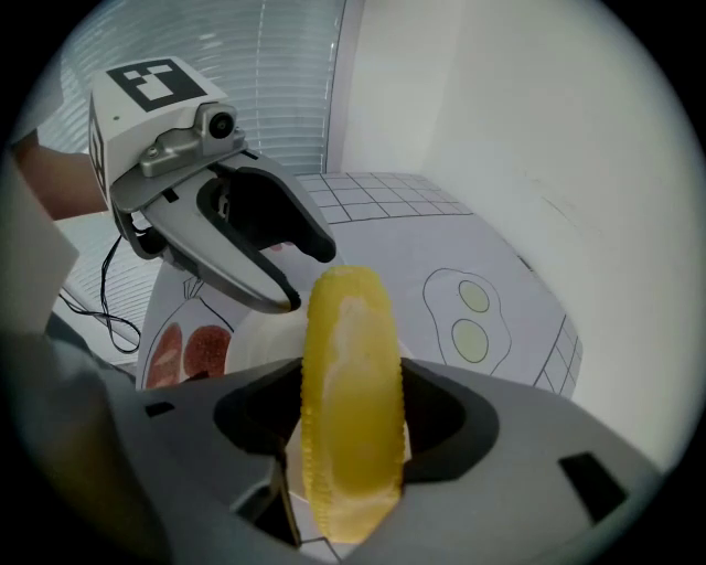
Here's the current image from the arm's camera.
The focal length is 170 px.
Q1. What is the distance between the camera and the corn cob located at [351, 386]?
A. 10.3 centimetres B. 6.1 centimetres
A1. B. 6.1 centimetres

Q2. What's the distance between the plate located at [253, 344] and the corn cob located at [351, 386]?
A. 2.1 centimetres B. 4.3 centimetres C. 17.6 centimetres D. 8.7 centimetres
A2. D. 8.7 centimetres

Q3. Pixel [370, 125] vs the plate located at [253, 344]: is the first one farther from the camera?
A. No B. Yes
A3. B. Yes

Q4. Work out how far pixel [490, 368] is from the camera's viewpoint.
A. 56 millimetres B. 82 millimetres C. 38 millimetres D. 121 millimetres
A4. D. 121 millimetres

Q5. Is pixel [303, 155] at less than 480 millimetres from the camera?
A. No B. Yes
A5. B. Yes

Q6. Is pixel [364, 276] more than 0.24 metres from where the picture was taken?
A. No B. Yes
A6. A. No

